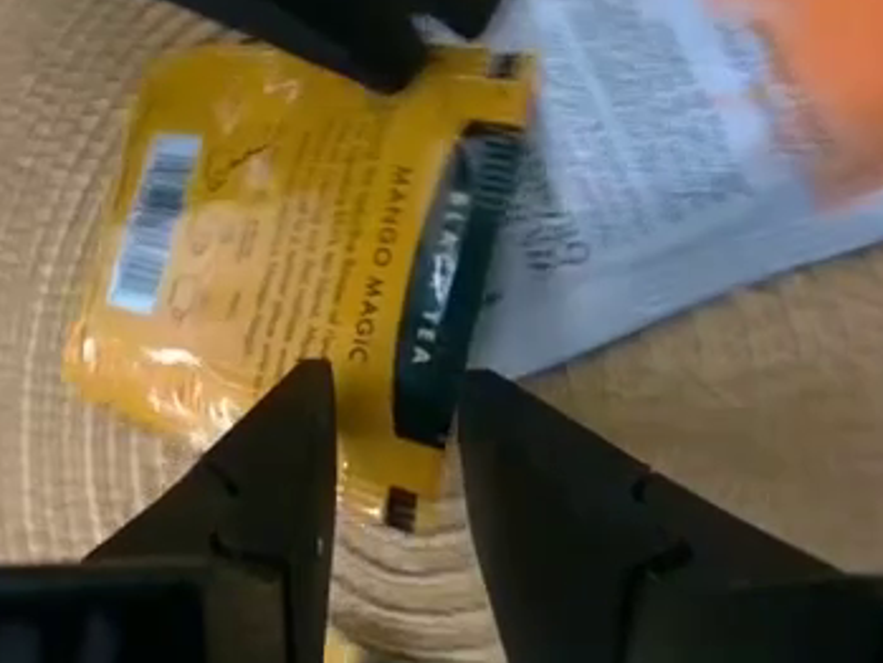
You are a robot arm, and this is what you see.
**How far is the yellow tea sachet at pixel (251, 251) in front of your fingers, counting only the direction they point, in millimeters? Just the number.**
24

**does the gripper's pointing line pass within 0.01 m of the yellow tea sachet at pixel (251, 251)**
No.

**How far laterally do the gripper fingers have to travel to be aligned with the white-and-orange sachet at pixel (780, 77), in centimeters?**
4.6 to the right

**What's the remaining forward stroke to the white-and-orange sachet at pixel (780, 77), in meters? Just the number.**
0.007

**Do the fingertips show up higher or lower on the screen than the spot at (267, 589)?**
Higher.

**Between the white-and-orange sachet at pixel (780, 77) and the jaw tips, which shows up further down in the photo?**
The jaw tips.

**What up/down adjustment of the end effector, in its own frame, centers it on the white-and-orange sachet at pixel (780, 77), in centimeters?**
4.2 up

